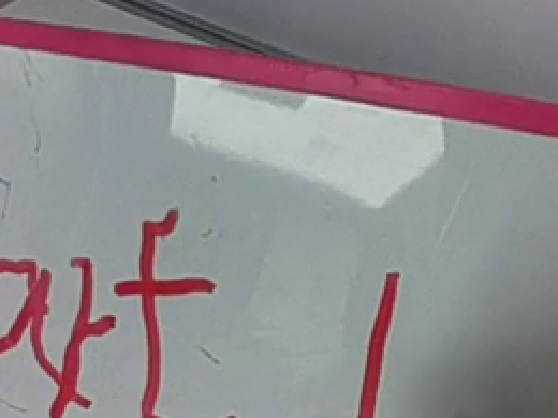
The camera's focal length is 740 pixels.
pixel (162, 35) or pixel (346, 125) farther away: Pixel (162, 35).
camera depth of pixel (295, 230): 0.13 m.
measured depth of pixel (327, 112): 0.13 m.
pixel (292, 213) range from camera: 0.13 m.
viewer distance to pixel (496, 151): 0.12 m.
